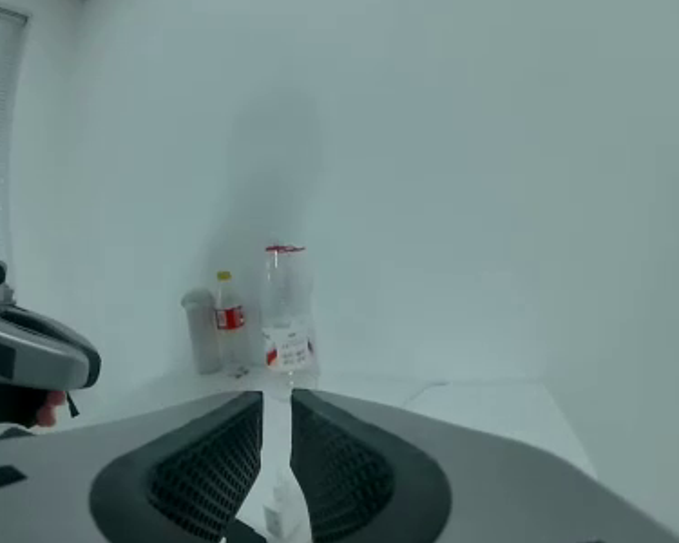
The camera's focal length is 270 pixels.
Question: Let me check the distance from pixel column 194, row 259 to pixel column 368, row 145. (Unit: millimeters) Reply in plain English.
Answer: 500mm

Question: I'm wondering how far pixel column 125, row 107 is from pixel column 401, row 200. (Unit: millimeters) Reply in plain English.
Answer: Somewhere around 947mm.

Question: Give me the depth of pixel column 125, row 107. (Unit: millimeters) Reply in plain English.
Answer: It's roughly 661mm from the lens.

